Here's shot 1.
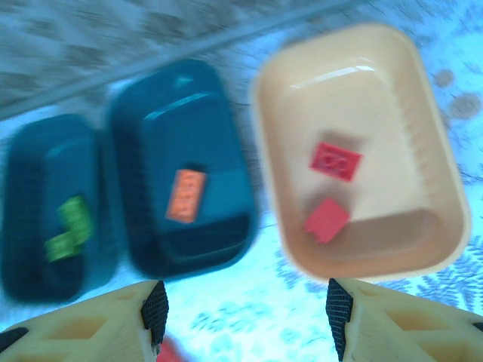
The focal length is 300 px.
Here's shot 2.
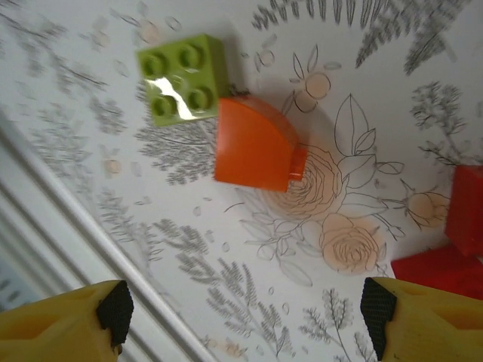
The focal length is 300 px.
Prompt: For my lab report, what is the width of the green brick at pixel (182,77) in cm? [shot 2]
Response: about 3.5 centimetres

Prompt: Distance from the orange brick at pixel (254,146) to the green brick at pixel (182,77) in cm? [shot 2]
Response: about 4.2 centimetres

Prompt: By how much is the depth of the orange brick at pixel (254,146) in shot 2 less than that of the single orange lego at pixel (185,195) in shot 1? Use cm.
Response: 27.0 centimetres

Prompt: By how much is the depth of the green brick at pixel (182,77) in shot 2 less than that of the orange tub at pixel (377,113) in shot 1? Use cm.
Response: 21.6 centimetres

